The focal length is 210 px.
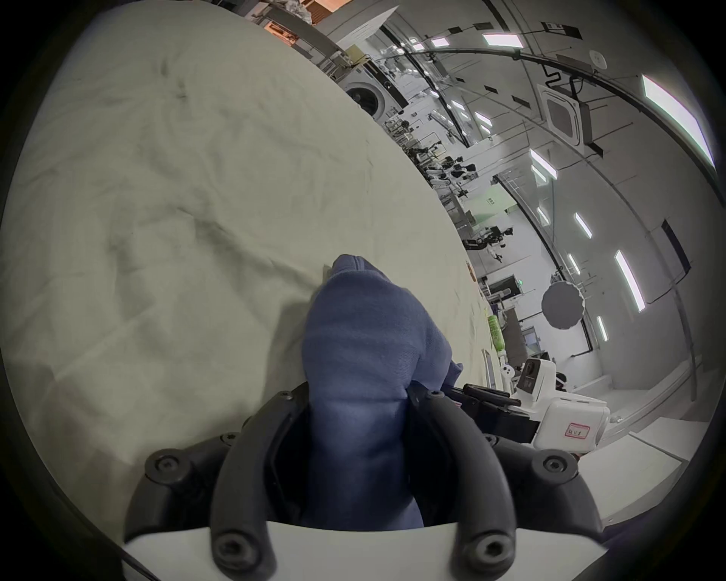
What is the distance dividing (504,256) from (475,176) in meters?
3.727

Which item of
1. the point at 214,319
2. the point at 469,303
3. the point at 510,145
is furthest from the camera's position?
the point at 510,145

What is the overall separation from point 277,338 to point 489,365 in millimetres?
588

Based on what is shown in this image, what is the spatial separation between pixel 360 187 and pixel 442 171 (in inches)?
230.81

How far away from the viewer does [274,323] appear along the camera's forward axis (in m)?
0.098

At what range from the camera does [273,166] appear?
135mm

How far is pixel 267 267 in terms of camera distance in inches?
4.17

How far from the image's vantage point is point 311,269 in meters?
0.133

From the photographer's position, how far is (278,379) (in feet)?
0.289

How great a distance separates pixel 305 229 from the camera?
0.464 feet

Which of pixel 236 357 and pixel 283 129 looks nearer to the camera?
pixel 236 357

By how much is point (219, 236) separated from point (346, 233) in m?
0.113

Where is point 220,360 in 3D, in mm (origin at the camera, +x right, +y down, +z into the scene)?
(-57, 28, 70)

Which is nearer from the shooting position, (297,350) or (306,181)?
(297,350)

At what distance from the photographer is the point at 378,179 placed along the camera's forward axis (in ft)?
1.083

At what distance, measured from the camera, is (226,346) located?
0.074 meters

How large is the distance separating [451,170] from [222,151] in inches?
232.13

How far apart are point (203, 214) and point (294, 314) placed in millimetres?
71

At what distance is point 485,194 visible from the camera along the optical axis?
5.016 m

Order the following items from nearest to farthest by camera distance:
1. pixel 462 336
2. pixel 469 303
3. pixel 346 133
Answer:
pixel 346 133
pixel 462 336
pixel 469 303

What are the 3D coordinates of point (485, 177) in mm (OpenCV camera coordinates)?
(4267, -3987, 6049)

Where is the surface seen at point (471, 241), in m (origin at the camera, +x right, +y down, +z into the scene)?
(2.341, -1.065, 4.211)

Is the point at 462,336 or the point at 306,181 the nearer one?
the point at 306,181
